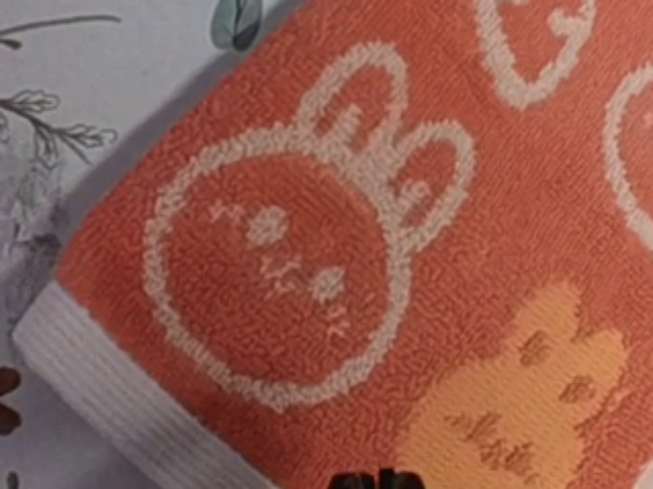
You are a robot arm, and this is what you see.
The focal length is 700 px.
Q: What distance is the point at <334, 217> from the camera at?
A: 132 mm.
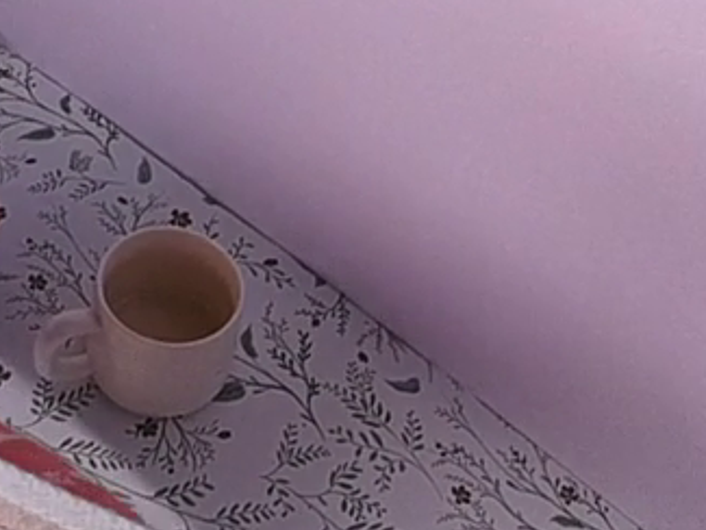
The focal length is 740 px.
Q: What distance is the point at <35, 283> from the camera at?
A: 497 mm.
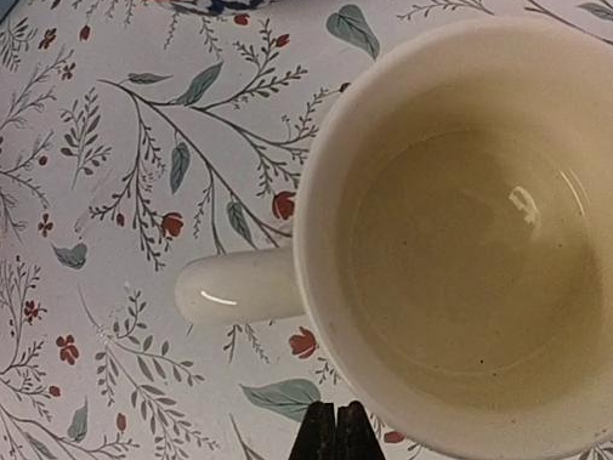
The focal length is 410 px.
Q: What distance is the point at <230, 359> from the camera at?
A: 166 mm.
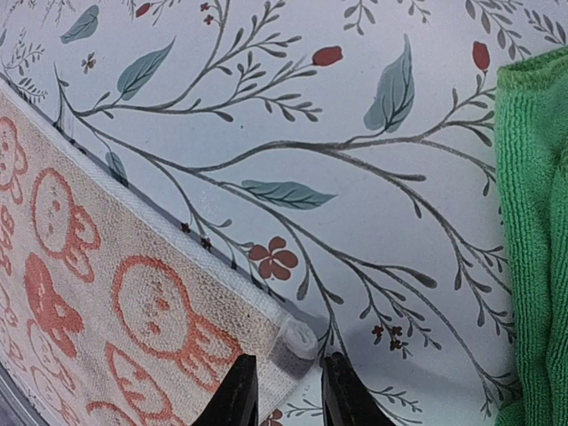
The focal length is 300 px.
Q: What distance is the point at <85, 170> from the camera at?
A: 117 mm.
